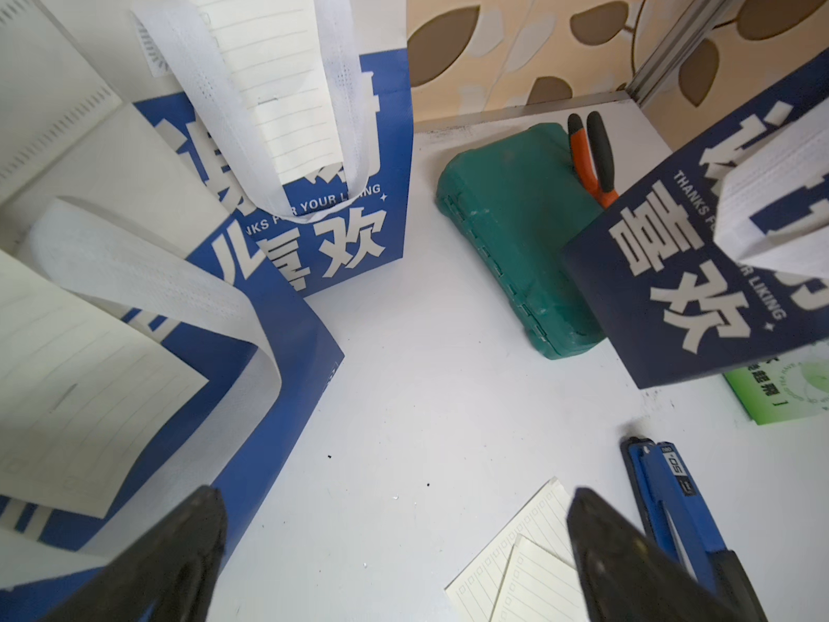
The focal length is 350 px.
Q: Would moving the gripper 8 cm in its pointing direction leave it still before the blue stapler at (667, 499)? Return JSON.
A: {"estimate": true}
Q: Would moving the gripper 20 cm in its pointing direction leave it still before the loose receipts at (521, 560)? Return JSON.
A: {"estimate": false}
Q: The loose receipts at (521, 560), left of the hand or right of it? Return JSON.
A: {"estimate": "right"}
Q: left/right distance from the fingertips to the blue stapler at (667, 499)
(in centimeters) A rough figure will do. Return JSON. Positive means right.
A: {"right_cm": 25}
